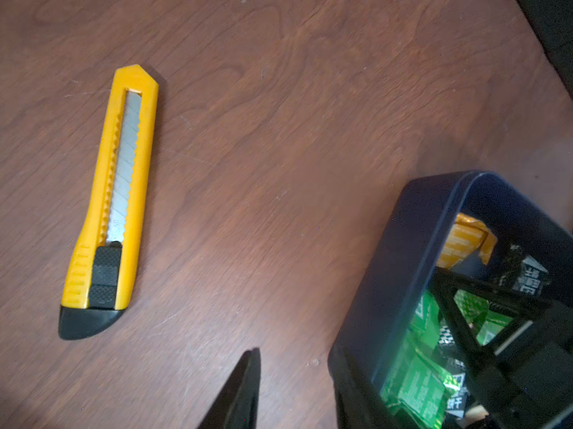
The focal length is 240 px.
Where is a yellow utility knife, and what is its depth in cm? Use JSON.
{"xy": [102, 270], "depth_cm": 14.2}
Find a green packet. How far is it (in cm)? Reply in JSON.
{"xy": [419, 388], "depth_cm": 17.5}
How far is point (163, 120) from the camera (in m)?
0.160
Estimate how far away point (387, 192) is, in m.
0.207
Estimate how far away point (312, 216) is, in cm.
19.1
